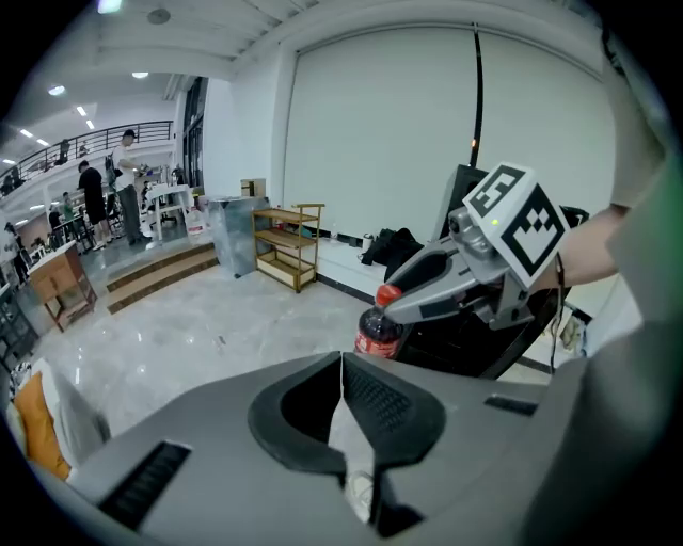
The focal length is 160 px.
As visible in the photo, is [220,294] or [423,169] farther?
[220,294]

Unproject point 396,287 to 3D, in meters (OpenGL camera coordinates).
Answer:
(0.068, -0.018, -0.191)

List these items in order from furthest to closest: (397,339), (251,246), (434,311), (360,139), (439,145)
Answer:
1. (251,246)
2. (360,139)
3. (439,145)
4. (397,339)
5. (434,311)

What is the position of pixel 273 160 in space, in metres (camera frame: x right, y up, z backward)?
(-0.746, 1.253, -1.513)

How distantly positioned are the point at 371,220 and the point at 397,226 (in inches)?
9.41

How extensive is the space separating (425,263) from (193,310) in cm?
176.7

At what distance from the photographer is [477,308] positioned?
144 mm

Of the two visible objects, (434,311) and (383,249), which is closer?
(434,311)

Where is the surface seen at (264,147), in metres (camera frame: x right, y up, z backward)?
(-0.873, 1.428, -1.468)

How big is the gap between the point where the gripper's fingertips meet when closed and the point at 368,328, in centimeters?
8.0

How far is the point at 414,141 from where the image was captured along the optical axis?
0.965m

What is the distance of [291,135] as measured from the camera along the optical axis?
1.450 metres

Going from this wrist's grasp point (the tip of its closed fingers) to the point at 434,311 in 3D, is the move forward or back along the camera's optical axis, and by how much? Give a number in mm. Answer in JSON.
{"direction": "forward", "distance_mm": 31}

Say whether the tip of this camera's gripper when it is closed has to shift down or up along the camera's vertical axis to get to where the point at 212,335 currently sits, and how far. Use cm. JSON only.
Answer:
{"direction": "down", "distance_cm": 42.1}

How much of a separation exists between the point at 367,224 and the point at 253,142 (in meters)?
1.758

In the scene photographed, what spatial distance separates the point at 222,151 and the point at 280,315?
284.6cm

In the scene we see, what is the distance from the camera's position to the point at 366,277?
1.411 meters

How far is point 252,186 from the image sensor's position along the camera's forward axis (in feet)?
5.489

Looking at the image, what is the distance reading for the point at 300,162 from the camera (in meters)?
1.539

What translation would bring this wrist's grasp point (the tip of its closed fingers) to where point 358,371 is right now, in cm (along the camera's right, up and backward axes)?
(0.2, -0.5, 2.4)

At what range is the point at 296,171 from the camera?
1606mm

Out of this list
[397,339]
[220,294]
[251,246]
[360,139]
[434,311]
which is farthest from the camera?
[251,246]

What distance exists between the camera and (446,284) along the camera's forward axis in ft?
0.439

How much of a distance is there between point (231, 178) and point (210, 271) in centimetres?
148.0

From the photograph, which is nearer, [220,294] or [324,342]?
[324,342]

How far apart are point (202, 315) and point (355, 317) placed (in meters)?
1.347

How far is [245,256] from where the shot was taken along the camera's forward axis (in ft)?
5.520
